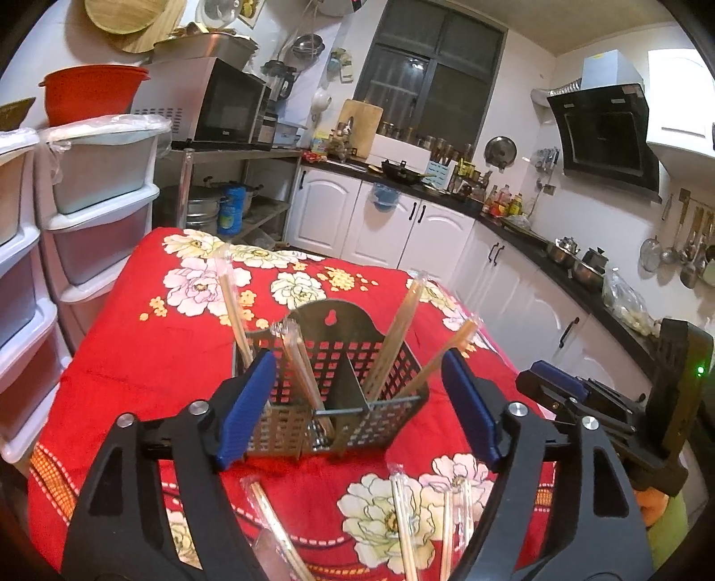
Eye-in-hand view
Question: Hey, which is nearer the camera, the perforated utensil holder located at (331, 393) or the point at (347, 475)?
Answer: point at (347, 475)

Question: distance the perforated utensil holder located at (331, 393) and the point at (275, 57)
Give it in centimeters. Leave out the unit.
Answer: 198.9

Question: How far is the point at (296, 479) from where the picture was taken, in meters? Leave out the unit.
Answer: 0.225

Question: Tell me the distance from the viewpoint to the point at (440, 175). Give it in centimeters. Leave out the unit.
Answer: 211.2

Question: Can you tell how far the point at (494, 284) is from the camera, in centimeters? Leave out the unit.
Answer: 137.0

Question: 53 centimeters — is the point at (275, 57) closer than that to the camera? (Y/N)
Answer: N.

